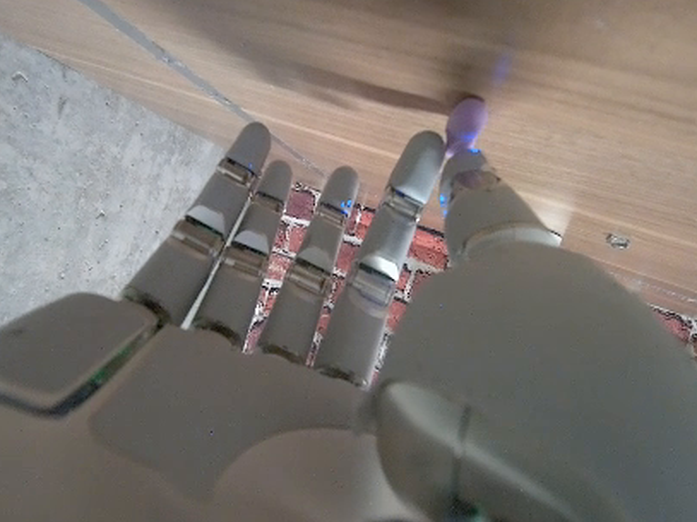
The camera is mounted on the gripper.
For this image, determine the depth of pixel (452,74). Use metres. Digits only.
0.118
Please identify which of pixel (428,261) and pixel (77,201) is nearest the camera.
pixel (77,201)
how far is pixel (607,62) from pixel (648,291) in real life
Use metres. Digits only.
0.525
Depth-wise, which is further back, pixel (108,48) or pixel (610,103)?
pixel (108,48)
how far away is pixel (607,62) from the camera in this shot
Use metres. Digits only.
0.091
